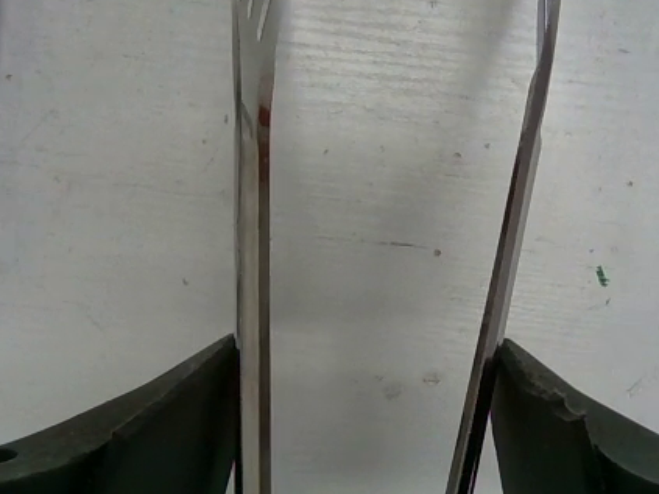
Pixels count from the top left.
What distance is point <497, 208> from the camera at? No need to be exact.

213 mm

Please verify whether the lens is less than 300 mm from point <497, 200>.

yes

How far into the scene is point <645, 477>, counting from the camera? No need to be exact.

62 mm

Can you estimate how far point <499, 373> is from point <497, 208>? No need to be exact.

95 mm

Compared with point <499, 373>, is point <246, 8> closer to the camera?

no

Need depth of point <461, 5> from the camera. No need to be exact.

202 mm

